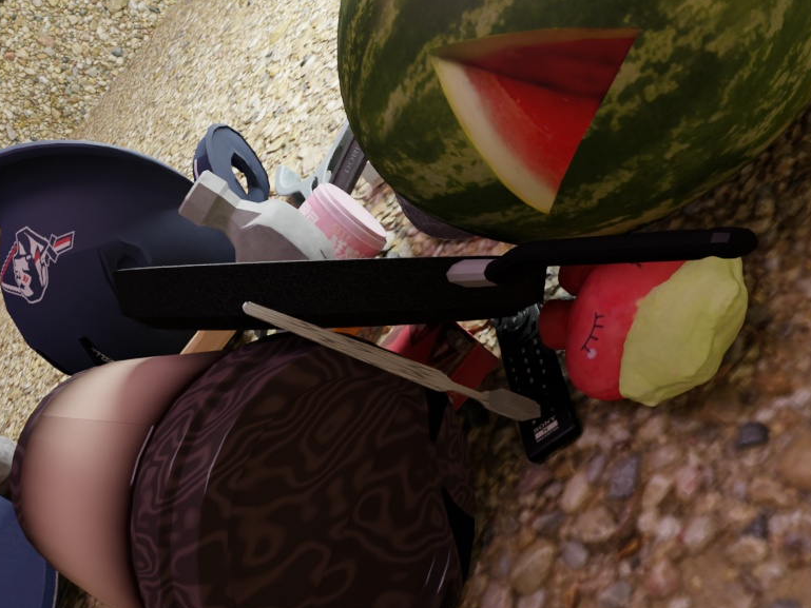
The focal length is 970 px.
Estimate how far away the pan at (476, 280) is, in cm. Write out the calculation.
Endpoints: (115, 296), (753, 251)
Physical size: about 30.4 cm
Size in pixels = sqrt((753 - 115)^2 + (296 - 251)^2) = 640 px
Depth = focal length * physical size / size in pixels = 970 * 30.4 / 640 = 46.1 cm
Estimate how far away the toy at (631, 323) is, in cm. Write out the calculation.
Endpoints: (538, 324), (743, 324)
Physical size: about 9.7 cm
Size in pixels = 743 - 538 = 205 px
Depth = focal length * physical size / size in pixels = 970 * 9.7 / 205 = 45.9 cm
